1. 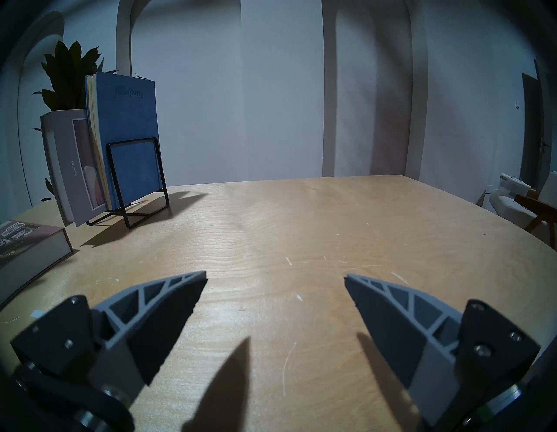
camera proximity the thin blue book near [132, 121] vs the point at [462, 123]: the thin blue book near [132, 121]
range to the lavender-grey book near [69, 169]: 9.5 inches
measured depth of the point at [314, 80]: 48.7 inches
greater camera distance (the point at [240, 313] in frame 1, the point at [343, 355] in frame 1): the point at [240, 313] in frame 1
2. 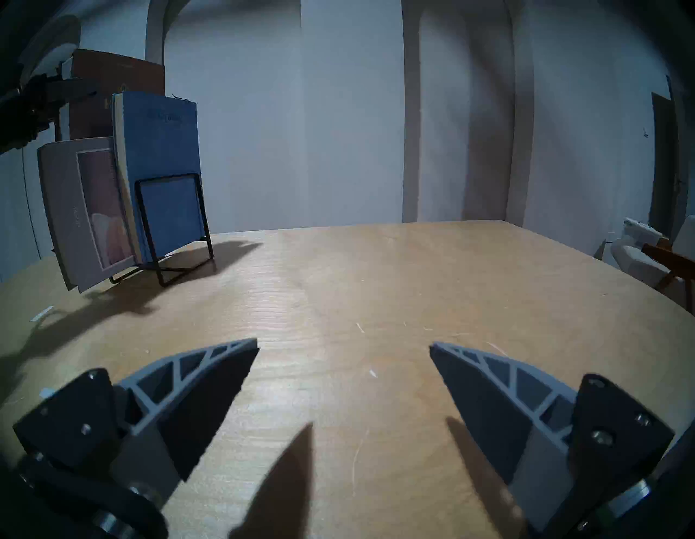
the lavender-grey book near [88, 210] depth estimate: 9.5 inches
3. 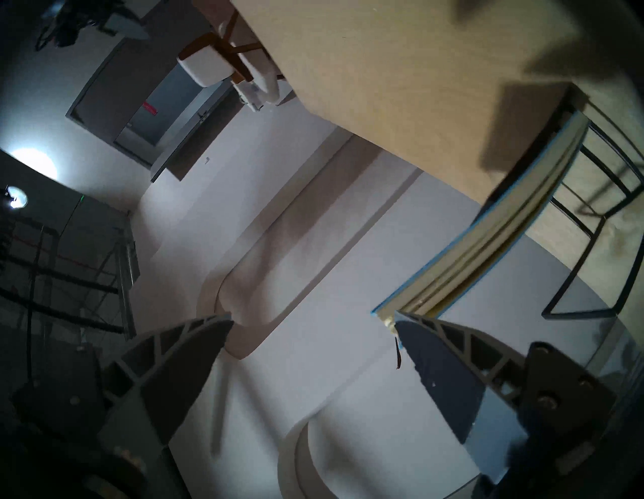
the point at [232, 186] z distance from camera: 85.1 inches
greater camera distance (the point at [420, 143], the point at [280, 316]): the point at [280, 316]
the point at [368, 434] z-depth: 47.0 inches
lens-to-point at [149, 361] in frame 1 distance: 2.6 inches
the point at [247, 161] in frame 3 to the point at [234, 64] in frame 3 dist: 31.6 inches
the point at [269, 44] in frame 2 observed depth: 48.3 inches
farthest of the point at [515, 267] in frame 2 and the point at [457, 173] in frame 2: the point at [457, 173] in frame 2
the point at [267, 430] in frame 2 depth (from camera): 5.8 inches
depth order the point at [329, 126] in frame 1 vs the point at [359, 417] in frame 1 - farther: the point at [329, 126] in frame 1
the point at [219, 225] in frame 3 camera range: 81.8 inches
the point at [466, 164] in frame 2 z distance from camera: 61.8 inches
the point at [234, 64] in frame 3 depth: 70.2 inches
